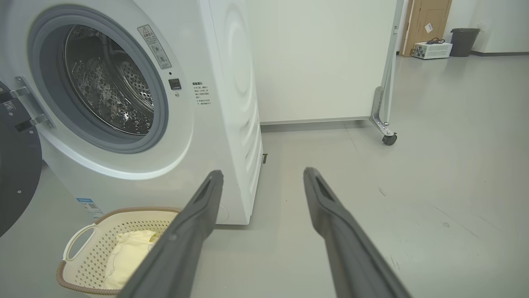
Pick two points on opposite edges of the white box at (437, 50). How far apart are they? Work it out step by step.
True size ~ 43.8 cm
Endpoints: (413, 50), (451, 50)
Apparent size = 451 - 413 = 38 px
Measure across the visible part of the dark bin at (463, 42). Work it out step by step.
True size ~ 27.4 cm
Endpoints: (450, 41), (474, 43)
Apparent size = sqrt((474 - 450)**2 + (43 - 41)**2) = 24 px
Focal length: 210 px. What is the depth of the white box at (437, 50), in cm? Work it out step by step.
Distance = focal length * true size / apparent size = 210 * 43.8 / 38 = 242.1 cm
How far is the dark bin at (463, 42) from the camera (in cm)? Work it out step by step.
Distance = focal length * true size / apparent size = 210 * 27.4 / 24 = 239.8 cm
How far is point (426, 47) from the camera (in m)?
2.210
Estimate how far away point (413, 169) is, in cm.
79.0
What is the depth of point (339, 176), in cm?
81.1
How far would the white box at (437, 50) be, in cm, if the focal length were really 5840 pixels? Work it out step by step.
Distance = focal length * true size / apparent size = 5840 * 43.8 / 38 = 6731.4 cm
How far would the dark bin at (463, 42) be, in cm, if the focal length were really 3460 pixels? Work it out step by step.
Distance = focal length * true size / apparent size = 3460 * 27.4 / 24 = 3950.2 cm
